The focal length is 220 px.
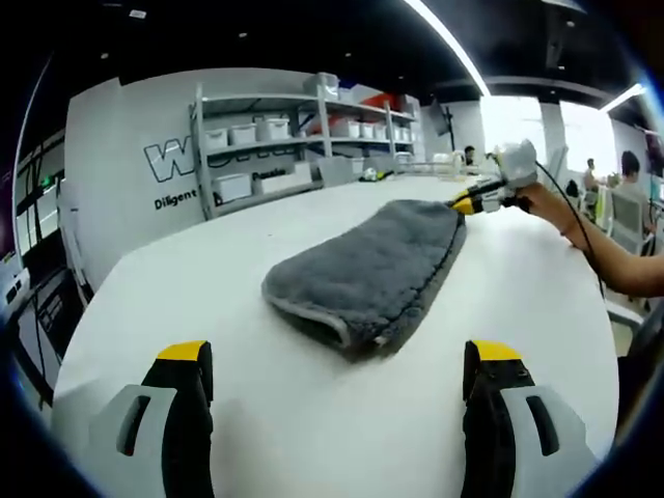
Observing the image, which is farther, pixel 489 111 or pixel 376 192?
pixel 489 111

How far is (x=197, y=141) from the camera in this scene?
1.88 metres

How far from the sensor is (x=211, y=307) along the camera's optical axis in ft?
0.74

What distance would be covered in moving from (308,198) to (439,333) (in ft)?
2.87

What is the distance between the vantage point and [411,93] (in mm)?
4211

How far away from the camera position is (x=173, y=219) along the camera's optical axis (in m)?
1.96

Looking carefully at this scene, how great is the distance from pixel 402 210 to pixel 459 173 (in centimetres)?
92.9

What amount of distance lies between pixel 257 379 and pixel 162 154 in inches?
106.01

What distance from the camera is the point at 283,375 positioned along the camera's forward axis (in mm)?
136

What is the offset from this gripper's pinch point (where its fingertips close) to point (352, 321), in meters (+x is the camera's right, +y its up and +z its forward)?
(0.013, 0.001, 0.018)

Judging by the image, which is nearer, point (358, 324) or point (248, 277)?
point (358, 324)

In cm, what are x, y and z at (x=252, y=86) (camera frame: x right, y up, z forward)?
(-113.7, 218.6, 223.5)

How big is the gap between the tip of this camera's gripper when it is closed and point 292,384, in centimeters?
5.1

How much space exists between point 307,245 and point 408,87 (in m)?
5.47

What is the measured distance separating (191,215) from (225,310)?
2.48m

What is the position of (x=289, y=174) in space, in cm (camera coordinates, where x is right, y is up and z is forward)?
(-56.0, 88.0, 251.5)

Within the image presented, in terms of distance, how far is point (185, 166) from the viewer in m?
1.94

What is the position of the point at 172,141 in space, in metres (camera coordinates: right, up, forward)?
(-1.845, 1.198, 1.751)

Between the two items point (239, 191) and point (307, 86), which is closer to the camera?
point (239, 191)

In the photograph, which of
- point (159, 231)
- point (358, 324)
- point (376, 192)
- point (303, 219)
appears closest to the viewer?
point (358, 324)

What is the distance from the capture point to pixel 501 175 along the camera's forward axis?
0.30m

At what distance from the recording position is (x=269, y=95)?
1.90 meters

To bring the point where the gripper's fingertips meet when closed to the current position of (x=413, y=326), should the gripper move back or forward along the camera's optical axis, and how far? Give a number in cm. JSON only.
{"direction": "forward", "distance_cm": 4.1}

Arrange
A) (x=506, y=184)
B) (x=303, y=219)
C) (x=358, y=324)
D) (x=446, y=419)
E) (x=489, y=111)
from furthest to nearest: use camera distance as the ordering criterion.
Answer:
(x=489, y=111), (x=303, y=219), (x=506, y=184), (x=358, y=324), (x=446, y=419)

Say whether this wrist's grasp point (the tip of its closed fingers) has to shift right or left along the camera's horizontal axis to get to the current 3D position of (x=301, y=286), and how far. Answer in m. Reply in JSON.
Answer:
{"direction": "left", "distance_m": 0.029}

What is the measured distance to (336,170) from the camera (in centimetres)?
243.1

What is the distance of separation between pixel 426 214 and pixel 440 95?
608.2cm
